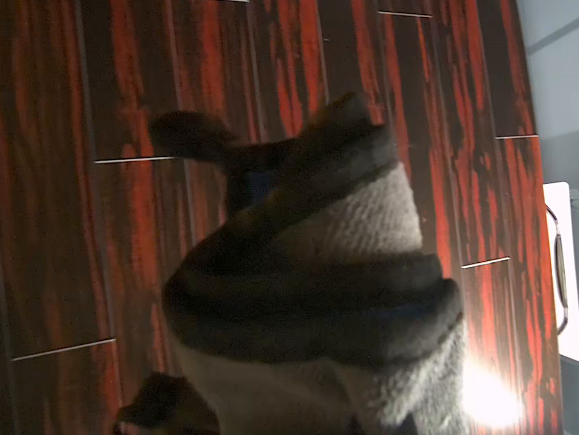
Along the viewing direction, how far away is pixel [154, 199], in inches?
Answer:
23.7 in from the camera.
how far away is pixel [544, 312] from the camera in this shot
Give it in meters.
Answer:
That's 0.695 m.
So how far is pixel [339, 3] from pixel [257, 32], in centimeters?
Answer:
Straight line: 15.1 cm.
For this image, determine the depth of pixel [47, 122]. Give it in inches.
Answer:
I'd say 23.0 in.
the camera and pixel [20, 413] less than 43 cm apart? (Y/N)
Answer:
N
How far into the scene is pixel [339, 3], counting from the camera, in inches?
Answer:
About 25.2 in from the camera.
